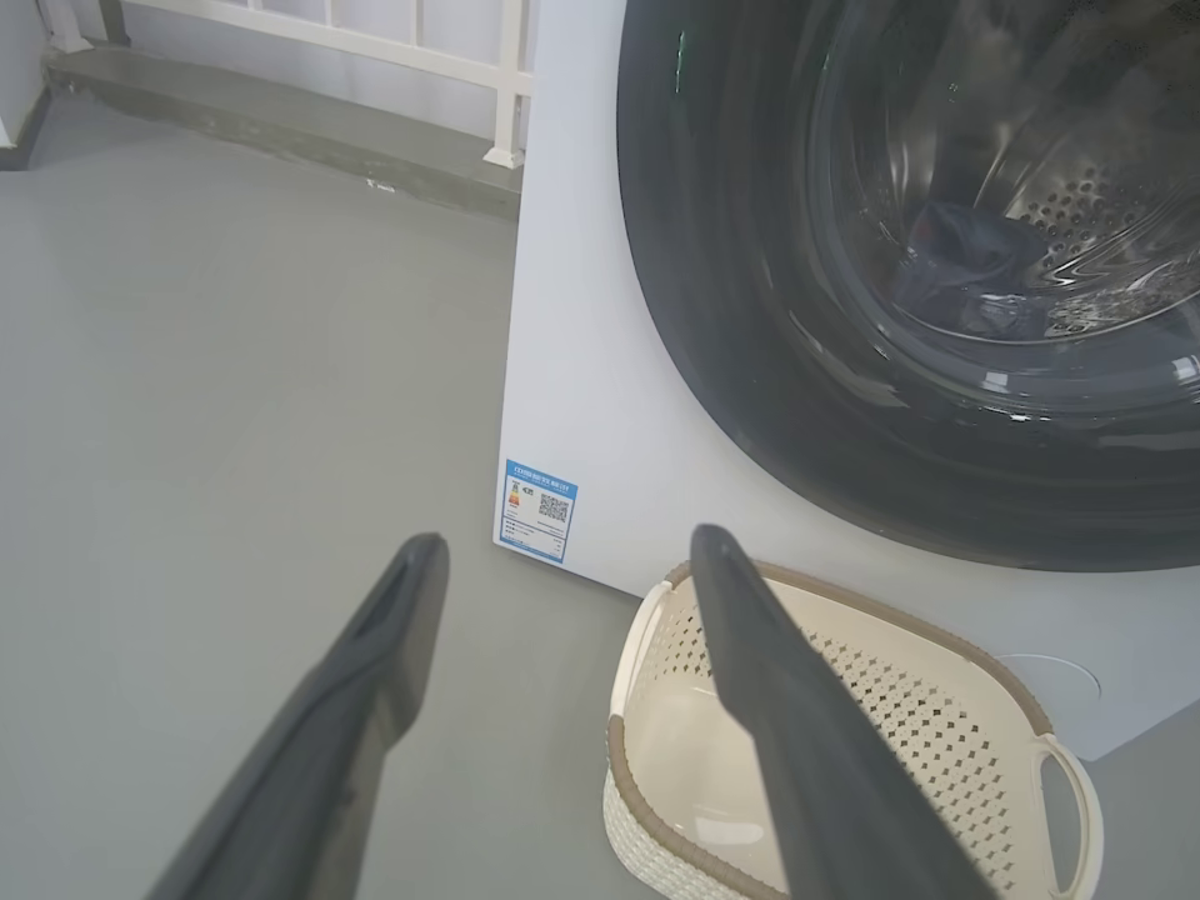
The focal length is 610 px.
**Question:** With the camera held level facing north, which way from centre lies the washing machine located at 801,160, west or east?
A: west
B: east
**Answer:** B

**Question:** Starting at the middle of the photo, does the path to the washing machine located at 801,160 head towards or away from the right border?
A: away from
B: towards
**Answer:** B

